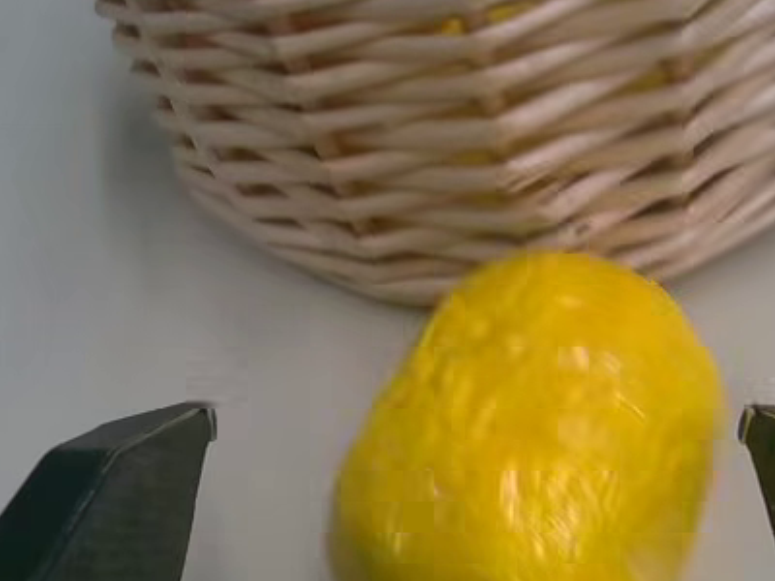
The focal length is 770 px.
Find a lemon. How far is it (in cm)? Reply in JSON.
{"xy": [526, 469], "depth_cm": 9.8}
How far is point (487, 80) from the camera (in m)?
0.123
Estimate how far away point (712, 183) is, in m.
0.150
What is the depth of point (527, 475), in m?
0.098
